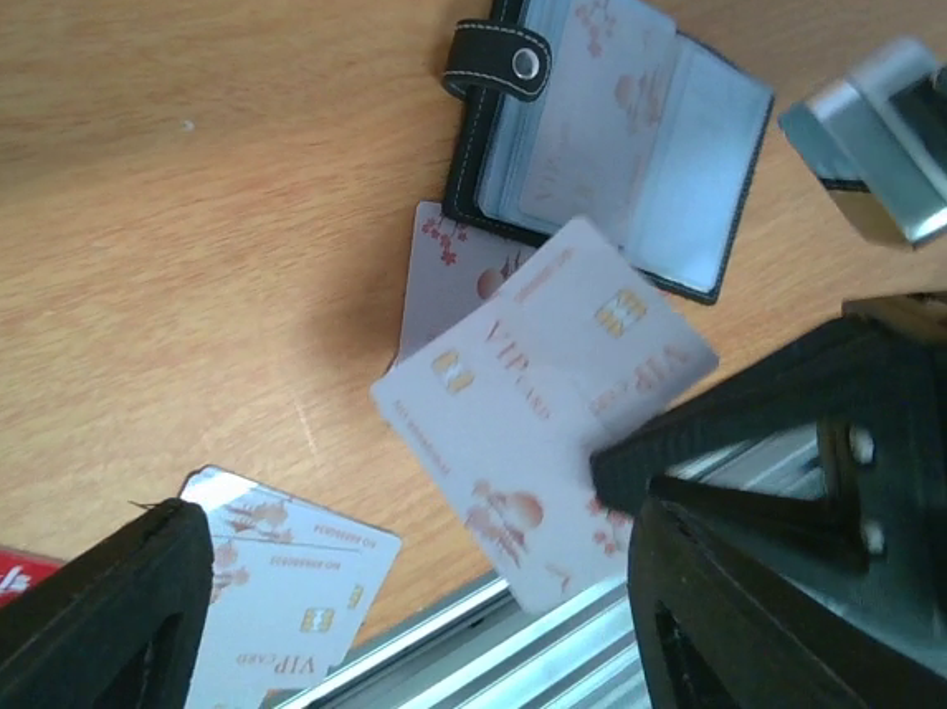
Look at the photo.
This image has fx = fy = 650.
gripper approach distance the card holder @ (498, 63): 6 in
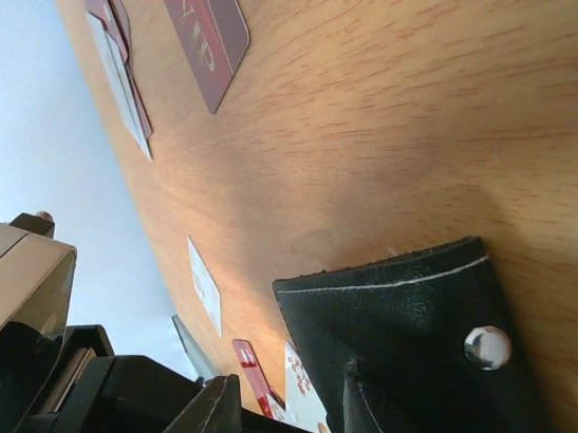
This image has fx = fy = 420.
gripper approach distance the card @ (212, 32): 3 in
